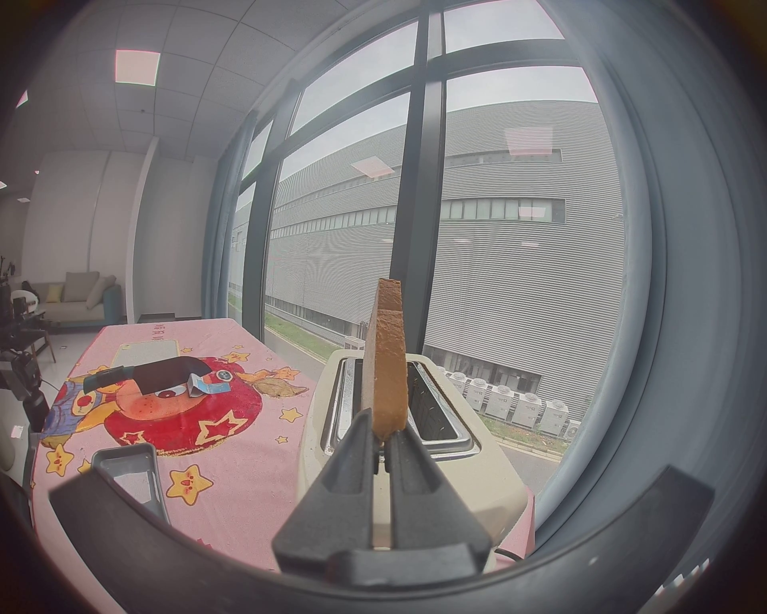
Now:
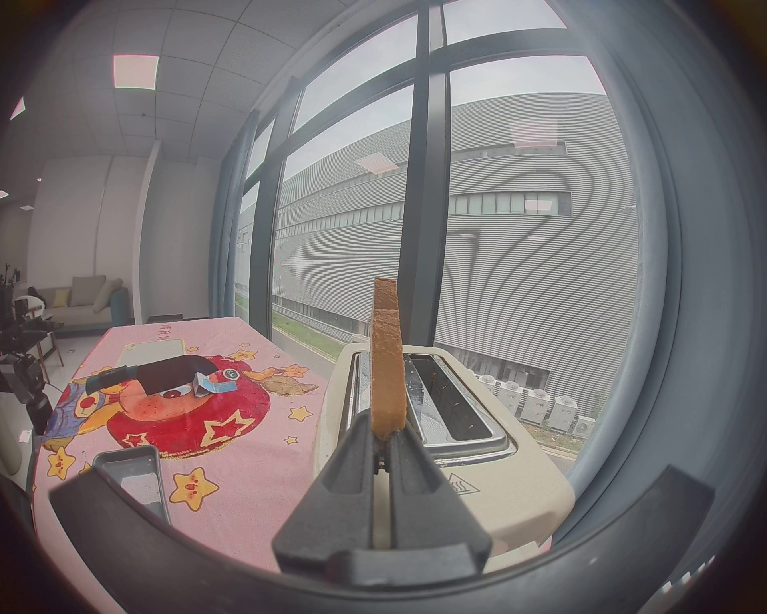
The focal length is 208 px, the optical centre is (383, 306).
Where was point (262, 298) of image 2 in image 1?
[255, 298]
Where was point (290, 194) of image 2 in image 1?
[286, 195]
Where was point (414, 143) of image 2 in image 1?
[410, 147]
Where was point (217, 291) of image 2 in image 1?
[210, 290]
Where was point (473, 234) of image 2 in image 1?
[468, 238]
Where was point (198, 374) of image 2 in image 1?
[192, 375]
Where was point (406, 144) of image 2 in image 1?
[401, 149]
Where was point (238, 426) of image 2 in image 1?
[231, 426]
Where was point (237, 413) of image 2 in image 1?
[231, 413]
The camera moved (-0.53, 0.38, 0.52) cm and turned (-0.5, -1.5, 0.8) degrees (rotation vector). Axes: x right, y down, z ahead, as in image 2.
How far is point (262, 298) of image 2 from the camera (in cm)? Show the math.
In image 1: (255, 298)
Lens distortion: too large to triangulate
Depth by eye ≈ 151.9 cm
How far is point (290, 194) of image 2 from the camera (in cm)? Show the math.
In image 1: (286, 195)
Lens distortion: too large to triangulate
Depth by eye ≈ 128.2 cm
